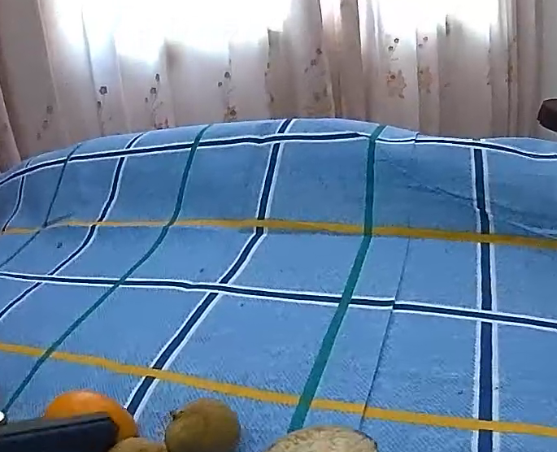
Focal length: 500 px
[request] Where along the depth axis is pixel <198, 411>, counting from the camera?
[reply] 175 millimetres
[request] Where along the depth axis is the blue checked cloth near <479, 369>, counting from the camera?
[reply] 200 millimetres
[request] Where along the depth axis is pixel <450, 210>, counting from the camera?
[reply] 314 millimetres
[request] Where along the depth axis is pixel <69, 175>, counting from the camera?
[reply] 469 millimetres
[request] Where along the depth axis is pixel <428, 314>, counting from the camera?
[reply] 244 millimetres
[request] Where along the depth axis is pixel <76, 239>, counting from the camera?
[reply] 408 millimetres
